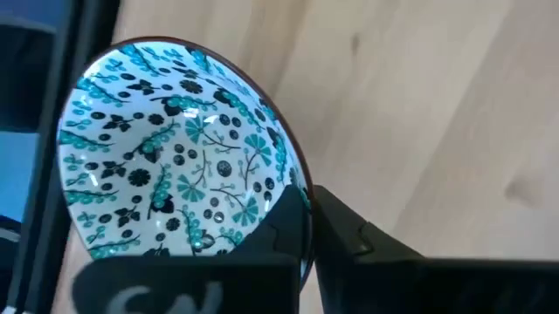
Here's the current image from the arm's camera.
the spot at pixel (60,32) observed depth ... 17.4 cm.
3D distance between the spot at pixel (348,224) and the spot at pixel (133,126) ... 11.5 cm.
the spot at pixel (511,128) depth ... 16.6 cm.
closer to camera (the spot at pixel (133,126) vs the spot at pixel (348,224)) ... The spot at pixel (348,224).
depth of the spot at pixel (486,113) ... 16.5 cm.
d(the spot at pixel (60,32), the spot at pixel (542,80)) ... 29.1 cm.
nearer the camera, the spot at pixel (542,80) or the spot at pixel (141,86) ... The spot at pixel (141,86).
